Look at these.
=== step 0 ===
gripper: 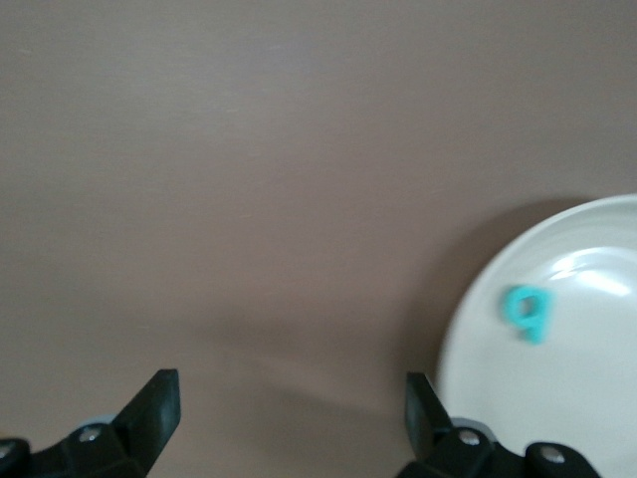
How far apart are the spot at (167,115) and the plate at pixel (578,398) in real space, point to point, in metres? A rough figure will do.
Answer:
0.29 m
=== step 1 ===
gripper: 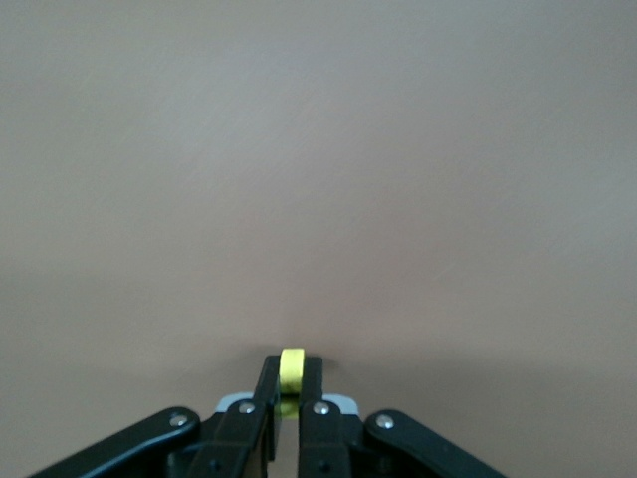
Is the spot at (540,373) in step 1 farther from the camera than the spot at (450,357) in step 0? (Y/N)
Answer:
N
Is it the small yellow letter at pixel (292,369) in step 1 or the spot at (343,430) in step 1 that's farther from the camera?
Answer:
the small yellow letter at pixel (292,369) in step 1
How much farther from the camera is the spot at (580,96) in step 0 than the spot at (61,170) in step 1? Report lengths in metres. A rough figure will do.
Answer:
0.04 m
